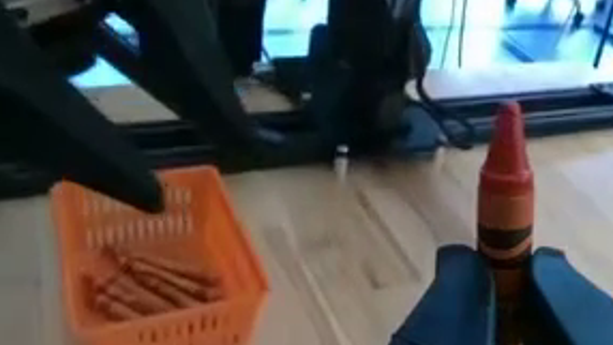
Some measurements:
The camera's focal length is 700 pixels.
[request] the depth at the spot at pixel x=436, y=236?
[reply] ~59.6 centimeters
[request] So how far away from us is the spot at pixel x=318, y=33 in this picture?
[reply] ~65.0 centimeters
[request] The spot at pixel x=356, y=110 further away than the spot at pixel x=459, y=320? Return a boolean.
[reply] true
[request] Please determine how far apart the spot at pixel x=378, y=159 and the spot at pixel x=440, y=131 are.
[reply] ~7.2 centimeters
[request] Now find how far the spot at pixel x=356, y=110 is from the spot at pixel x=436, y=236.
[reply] ~15.5 centimeters
